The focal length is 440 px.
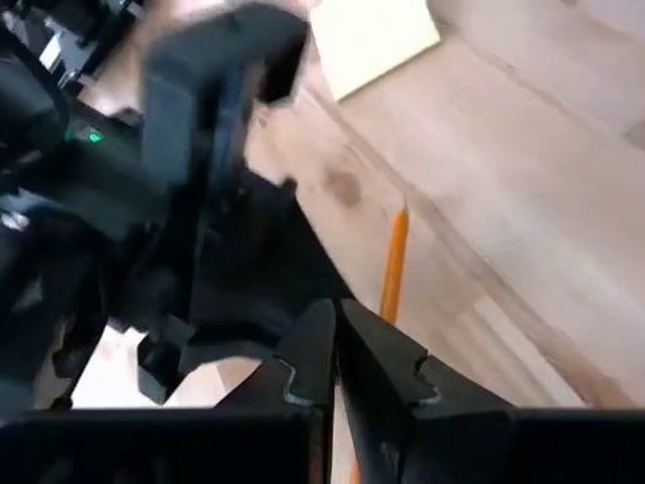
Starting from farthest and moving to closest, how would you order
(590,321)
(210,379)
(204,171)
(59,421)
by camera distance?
(210,379) → (590,321) → (204,171) → (59,421)

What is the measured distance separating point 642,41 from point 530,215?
96 millimetres

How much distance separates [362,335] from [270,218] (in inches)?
3.43

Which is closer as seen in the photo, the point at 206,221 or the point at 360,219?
the point at 206,221

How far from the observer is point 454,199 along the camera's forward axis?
0.804 ft

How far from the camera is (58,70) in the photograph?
56.5 centimetres

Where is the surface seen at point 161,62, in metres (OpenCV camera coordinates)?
(-0.046, -0.052, 0.123)

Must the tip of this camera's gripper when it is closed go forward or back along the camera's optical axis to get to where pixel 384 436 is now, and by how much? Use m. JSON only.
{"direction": "back", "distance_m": 0.041}

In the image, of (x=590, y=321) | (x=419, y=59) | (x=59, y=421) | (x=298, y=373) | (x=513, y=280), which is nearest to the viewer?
(x=59, y=421)

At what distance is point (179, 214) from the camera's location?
0.149 meters

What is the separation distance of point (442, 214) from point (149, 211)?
162 millimetres

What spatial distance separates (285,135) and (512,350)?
0.697 feet

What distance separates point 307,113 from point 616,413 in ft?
1.008

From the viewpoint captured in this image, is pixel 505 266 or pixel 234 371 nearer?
pixel 505 266

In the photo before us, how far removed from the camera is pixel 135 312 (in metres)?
0.156

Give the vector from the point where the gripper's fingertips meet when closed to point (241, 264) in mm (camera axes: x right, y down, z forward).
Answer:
(-34, -12, 45)

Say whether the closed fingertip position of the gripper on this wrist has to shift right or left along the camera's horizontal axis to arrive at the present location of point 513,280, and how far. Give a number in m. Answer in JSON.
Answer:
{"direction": "right", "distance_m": 0.089}

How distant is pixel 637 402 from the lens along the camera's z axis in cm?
18.2

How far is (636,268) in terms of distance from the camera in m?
0.194

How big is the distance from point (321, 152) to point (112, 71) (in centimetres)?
35.8

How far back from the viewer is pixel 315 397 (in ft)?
0.196

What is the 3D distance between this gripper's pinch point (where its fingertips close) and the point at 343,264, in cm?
16.4

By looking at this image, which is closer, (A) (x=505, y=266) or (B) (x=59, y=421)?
(B) (x=59, y=421)

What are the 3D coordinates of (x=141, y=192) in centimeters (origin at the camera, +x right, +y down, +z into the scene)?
(-6.2, -1.7, 14.7)

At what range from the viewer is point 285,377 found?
0.065m

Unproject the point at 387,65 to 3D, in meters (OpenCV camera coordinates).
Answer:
(0.043, -0.117, 0.290)

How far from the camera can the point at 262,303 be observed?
0.151 meters
